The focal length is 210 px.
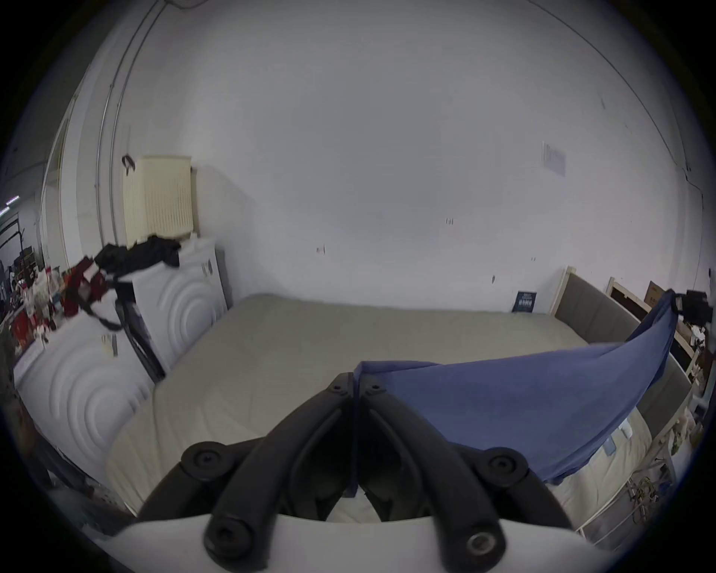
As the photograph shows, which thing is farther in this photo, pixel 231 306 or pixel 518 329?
pixel 231 306

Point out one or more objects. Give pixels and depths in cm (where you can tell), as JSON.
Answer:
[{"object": "shirt", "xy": [523, 398]}, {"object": "beige-green mattress", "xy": [310, 348], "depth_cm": 76.0}]

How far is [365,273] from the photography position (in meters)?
1.101

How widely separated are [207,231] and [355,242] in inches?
36.30

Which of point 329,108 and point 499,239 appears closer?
point 329,108

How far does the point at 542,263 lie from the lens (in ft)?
3.221

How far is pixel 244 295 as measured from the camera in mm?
1222

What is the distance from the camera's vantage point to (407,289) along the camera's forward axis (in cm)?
111.9

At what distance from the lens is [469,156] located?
2.663ft

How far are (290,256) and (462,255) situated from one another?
3.014 feet

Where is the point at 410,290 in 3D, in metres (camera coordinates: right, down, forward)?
(0.281, 0.017, 1.120)

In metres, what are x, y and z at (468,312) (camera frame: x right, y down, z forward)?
(0.603, 0.139, 1.053)

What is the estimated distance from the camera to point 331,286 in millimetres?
1145

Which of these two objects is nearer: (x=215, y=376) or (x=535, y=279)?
(x=215, y=376)

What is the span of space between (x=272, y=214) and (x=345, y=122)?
59.6 cm

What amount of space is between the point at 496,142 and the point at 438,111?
1.100 feet

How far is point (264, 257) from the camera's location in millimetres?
1109

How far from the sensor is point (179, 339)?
2.344 ft
